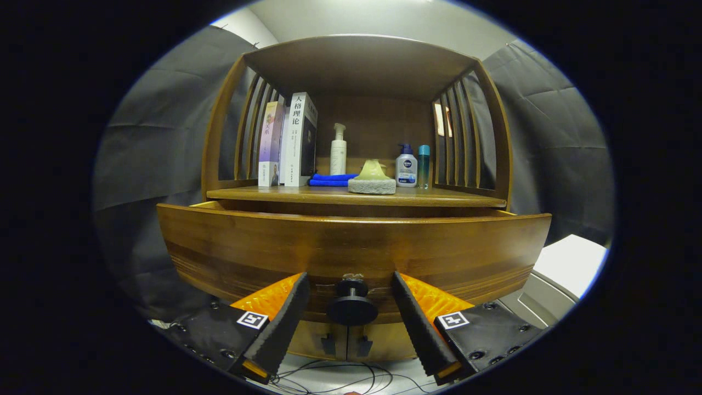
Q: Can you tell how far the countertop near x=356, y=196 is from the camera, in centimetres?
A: 24 centimetres
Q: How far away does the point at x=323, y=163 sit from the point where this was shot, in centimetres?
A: 56 centimetres
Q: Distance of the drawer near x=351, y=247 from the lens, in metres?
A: 0.14 metres
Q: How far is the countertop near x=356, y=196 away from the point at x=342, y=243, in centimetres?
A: 11 centimetres
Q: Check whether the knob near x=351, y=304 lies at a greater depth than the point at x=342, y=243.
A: no
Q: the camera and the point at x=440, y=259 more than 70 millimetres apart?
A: yes
